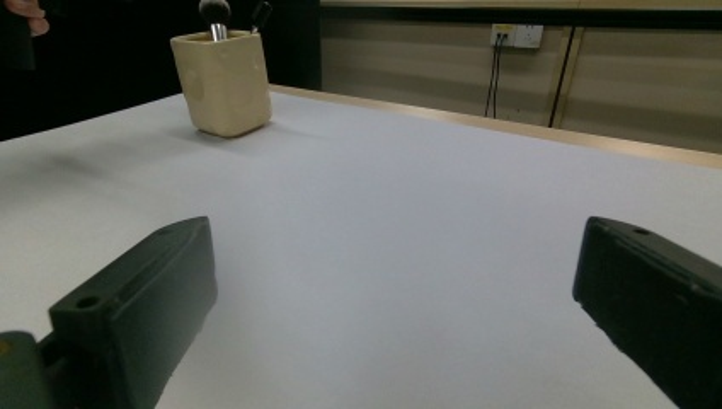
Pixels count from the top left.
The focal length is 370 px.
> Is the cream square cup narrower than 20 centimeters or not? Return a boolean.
True
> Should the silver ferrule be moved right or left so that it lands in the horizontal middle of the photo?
right
